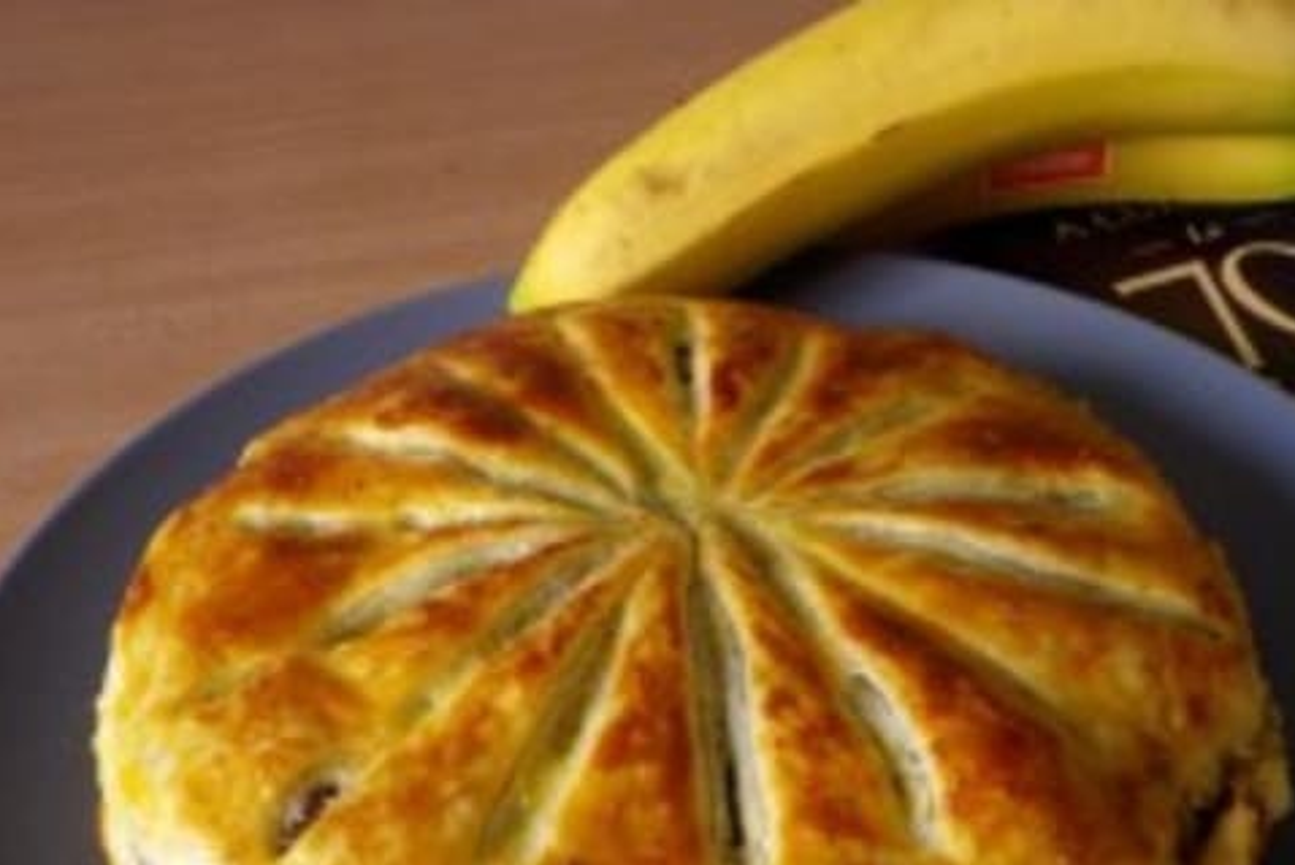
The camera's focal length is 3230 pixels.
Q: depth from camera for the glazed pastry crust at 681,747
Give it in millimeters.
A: Roughly 453 mm from the viewpoint.
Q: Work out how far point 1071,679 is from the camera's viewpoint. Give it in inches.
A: 18.2 in.
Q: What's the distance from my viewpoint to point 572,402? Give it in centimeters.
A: Somewhere near 50.4 cm.
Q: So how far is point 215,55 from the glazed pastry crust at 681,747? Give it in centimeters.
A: I'd say 31.5 cm.
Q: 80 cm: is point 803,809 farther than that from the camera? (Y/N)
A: N
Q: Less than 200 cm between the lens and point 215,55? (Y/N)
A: Y
